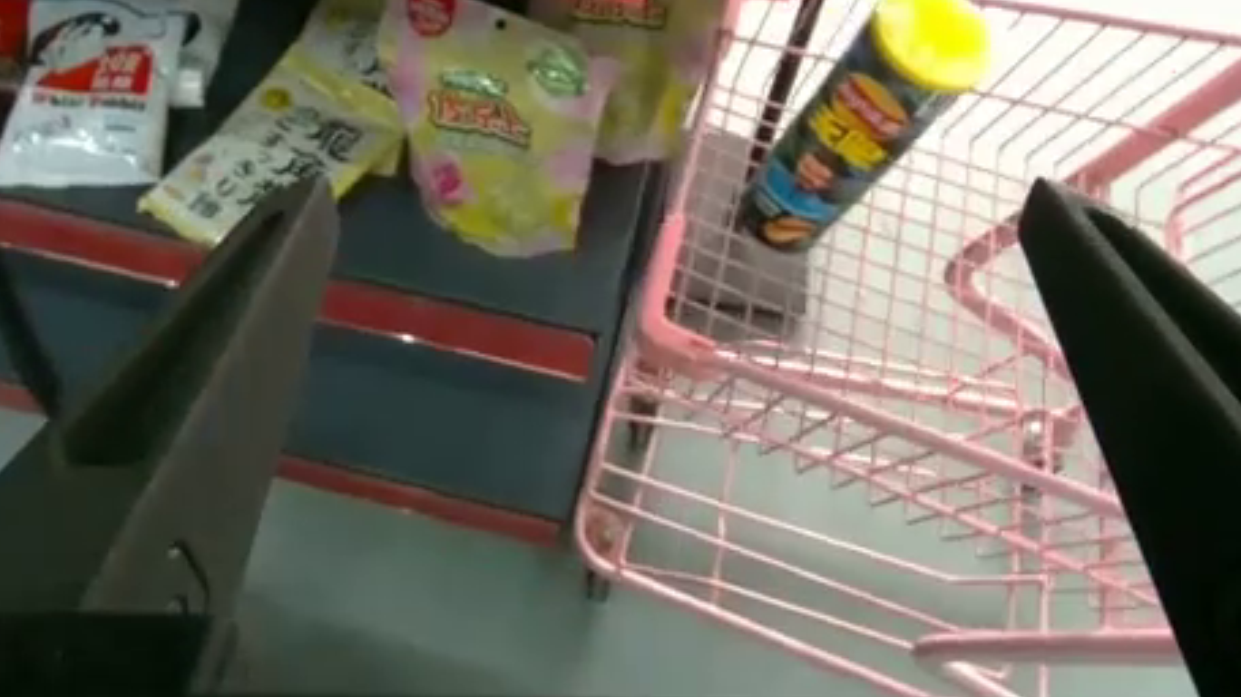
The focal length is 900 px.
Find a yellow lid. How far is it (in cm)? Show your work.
Location: (926, 23)
Edge pixels: (882, 2), (987, 72)
Size in pixels = sqrt((987 - 882)^2 + (72 - 2)^2) = 126 px
True size ≈ 6.4 cm
Depth = focal length * true size / size in pixels = 900 * 6.4 / 126 = 45.7 cm
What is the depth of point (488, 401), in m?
1.071
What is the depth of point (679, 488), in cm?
115.2
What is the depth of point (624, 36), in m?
0.698
